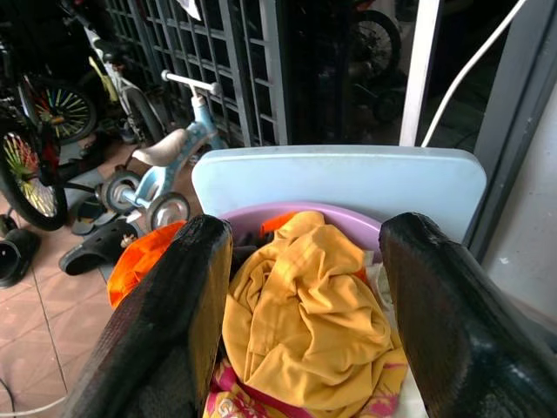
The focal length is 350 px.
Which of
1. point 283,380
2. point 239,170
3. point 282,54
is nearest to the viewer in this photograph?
point 283,380

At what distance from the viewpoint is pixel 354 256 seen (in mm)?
352

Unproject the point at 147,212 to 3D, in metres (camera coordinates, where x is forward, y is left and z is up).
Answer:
(1.155, 0.429, -0.029)

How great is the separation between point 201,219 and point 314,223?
12.08 inches

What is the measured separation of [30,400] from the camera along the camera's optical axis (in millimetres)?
892

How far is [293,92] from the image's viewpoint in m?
1.176

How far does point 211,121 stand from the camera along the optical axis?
1347 millimetres

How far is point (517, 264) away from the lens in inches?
31.84

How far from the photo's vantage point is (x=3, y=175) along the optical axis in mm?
1092

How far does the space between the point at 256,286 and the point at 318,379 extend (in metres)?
0.101

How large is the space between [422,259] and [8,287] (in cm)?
146.7

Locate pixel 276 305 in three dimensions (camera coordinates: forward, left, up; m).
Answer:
(0.316, 0.001, -0.091)

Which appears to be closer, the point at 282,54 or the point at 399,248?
the point at 399,248

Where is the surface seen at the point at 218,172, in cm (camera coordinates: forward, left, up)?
(45.3, 7.6, 4.1)

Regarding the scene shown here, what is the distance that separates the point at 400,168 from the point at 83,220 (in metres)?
1.285

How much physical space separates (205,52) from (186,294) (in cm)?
144.4

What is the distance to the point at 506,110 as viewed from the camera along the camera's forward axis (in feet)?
2.070

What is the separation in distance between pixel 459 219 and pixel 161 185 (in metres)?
1.038

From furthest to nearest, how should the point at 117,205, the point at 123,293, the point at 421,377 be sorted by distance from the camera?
the point at 117,205 > the point at 123,293 > the point at 421,377

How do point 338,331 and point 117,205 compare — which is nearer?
point 338,331

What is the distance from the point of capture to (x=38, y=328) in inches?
40.99

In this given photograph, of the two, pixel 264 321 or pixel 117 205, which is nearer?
pixel 264 321

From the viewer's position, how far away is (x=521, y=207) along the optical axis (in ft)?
2.434
